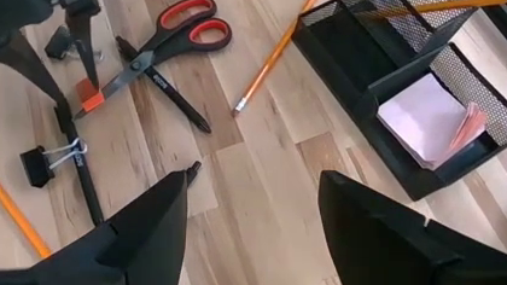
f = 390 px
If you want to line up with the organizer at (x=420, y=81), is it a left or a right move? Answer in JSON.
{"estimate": "right"}

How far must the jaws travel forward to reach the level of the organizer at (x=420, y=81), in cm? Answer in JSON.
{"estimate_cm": 27.0}

